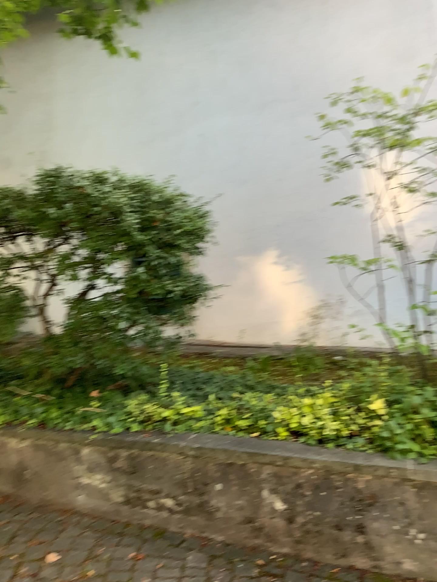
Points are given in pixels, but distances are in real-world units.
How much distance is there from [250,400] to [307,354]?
4.78ft

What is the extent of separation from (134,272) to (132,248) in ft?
0.46

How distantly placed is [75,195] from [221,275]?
1012 millimetres

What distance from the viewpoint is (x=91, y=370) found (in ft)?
10.9

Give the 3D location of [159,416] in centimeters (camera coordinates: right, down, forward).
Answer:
(-32, 73, 268)

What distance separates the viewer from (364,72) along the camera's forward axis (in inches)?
119

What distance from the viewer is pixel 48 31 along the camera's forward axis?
3986 millimetres

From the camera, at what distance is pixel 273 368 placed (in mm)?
3570

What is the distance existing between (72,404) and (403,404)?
1.87m

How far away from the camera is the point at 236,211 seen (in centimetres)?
367

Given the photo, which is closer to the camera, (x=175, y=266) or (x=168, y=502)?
(x=168, y=502)

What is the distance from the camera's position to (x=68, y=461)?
9.20 feet

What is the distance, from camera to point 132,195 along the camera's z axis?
264 centimetres

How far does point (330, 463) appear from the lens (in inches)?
85.7

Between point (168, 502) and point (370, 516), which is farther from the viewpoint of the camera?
point (168, 502)

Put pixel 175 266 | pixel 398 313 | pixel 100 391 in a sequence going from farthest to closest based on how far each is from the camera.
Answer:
1. pixel 398 313
2. pixel 100 391
3. pixel 175 266

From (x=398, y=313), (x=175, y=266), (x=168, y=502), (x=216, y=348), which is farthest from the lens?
(x=398, y=313)

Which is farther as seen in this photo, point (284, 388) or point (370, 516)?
point (284, 388)

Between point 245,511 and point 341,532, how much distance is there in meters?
0.45

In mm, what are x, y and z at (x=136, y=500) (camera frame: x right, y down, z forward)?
(-433, 1154, 2586)

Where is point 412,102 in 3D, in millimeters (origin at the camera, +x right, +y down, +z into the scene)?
(1134, -1065, 2820)

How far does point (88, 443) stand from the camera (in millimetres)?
2766

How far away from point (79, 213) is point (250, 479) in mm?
1718
